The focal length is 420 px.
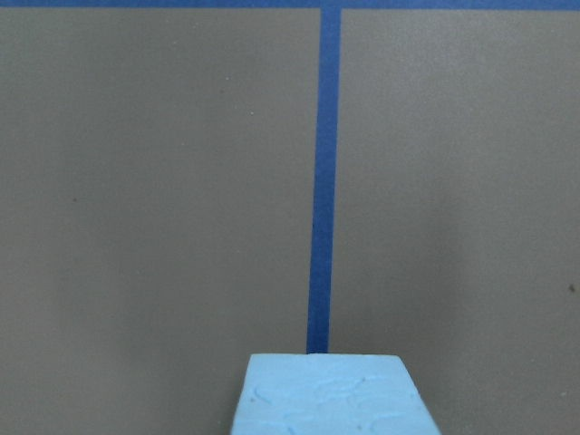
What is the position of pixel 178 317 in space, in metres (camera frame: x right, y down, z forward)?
(-0.053, 0.048, 0.197)

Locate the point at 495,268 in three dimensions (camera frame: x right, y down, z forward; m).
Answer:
(0.093, 0.024, 0.190)

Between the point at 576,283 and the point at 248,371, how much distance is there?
151 mm

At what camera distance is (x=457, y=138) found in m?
0.195

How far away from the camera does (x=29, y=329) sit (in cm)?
20.0

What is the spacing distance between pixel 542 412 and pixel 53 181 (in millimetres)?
251

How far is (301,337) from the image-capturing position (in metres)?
0.192

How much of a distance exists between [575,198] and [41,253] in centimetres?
25.3

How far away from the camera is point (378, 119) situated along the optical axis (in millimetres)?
198

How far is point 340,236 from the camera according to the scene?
195mm

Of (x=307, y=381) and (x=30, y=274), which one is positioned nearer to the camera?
(x=307, y=381)

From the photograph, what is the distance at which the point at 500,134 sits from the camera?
0.194 metres

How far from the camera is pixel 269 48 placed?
0.669ft

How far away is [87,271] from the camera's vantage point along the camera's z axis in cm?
20.1

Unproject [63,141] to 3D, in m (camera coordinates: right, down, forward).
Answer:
(-0.112, -0.037, 0.206)

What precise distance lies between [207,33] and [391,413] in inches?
7.24

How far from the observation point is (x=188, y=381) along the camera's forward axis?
0.194 m

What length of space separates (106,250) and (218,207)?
0.058 m

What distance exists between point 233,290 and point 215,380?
0.138 ft

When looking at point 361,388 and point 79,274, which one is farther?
point 79,274
